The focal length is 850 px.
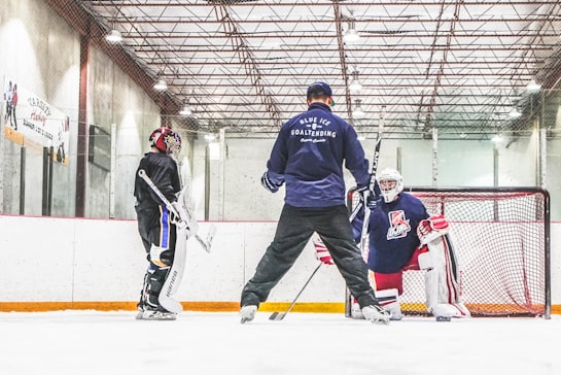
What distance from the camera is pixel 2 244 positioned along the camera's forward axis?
7.92m

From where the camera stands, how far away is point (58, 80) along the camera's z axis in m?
16.0

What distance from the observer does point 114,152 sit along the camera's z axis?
28.2 ft

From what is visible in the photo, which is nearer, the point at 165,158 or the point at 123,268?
the point at 165,158

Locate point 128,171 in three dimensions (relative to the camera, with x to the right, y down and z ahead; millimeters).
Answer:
(-1509, -156, 8530)

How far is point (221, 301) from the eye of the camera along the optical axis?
8458 millimetres

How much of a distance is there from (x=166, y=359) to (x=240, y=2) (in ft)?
46.7

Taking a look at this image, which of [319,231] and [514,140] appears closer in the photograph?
[319,231]

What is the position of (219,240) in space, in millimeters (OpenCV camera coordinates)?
(-607, 534, 8555)

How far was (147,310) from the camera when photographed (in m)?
6.44

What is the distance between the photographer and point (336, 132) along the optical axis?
5326 mm

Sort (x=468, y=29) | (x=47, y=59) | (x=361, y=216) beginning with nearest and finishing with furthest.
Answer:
(x=361, y=216) < (x=47, y=59) < (x=468, y=29)

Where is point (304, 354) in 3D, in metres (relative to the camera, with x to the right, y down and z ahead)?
(0.09, 0.65, 3.30)

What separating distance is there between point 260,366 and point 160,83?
20376 millimetres

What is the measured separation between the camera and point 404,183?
8.30 meters

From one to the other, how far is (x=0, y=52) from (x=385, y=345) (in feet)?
36.1

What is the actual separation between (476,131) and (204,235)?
2.92 meters

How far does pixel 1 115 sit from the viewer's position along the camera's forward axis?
8.36 meters

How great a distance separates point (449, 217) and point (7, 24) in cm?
843

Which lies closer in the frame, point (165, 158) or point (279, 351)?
point (279, 351)

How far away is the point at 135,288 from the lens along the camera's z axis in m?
8.39

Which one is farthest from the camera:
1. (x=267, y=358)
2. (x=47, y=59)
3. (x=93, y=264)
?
(x=47, y=59)

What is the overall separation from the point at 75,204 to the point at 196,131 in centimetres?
143
